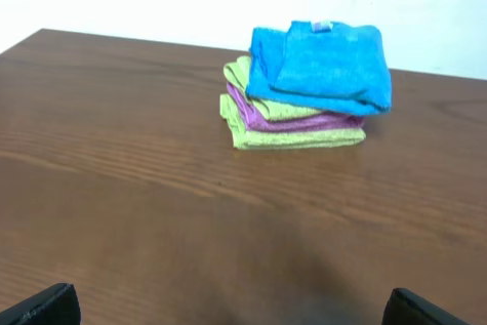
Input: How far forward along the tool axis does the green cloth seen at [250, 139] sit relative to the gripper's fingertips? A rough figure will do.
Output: 29 centimeters
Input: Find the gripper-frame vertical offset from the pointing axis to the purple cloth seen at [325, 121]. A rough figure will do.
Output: down 3 centimeters
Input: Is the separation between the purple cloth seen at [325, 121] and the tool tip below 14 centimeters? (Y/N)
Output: N
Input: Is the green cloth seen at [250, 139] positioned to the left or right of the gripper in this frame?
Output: right
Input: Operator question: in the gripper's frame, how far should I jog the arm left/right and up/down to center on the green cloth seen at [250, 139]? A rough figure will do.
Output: right 2 centimeters, down 5 centimeters
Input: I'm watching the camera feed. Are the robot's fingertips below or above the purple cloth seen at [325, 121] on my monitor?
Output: below
